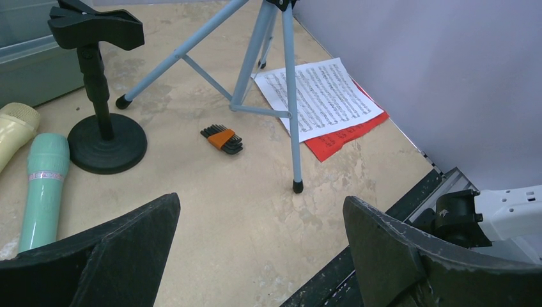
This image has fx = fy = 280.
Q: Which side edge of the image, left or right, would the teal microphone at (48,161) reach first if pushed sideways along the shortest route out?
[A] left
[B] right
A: A
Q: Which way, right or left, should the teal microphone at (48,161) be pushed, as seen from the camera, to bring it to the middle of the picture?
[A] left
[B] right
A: B
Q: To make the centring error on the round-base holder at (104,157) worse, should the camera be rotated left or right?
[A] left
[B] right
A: B
